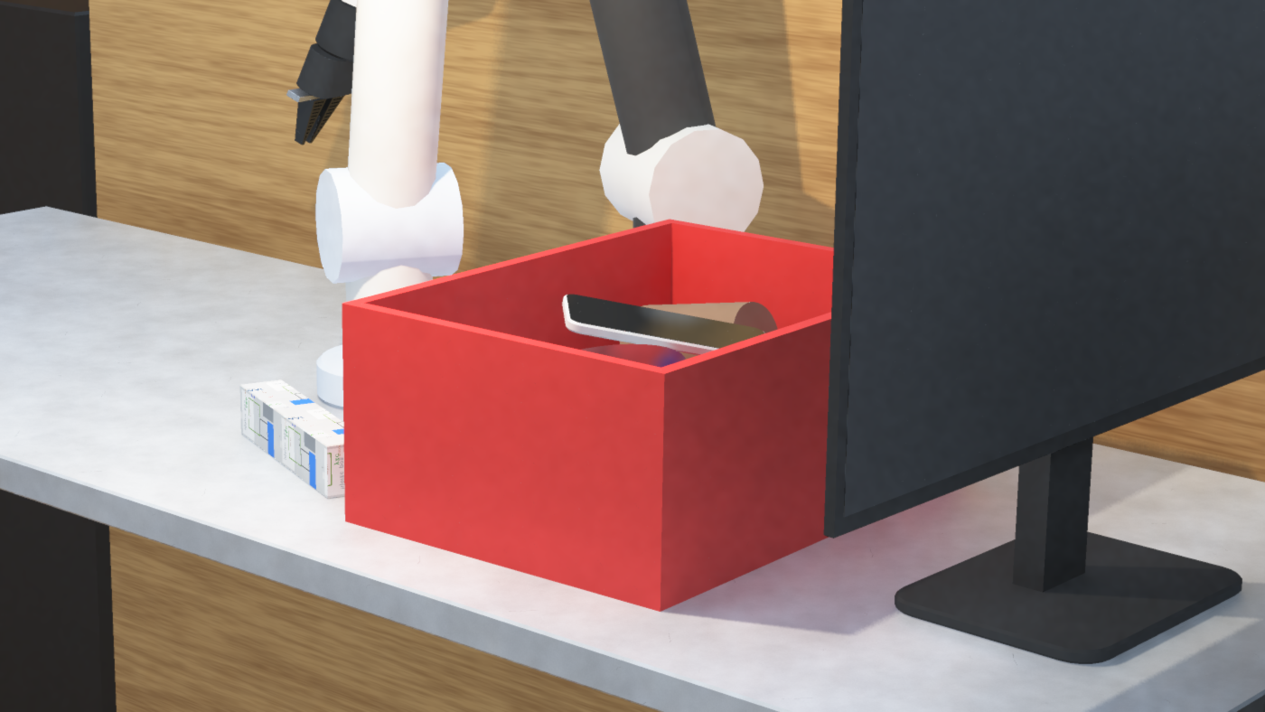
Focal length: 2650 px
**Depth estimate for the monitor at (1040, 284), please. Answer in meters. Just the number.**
1.75

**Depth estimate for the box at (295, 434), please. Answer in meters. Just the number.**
2.10

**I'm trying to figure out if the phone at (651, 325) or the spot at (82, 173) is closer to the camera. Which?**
phone at (651, 325)

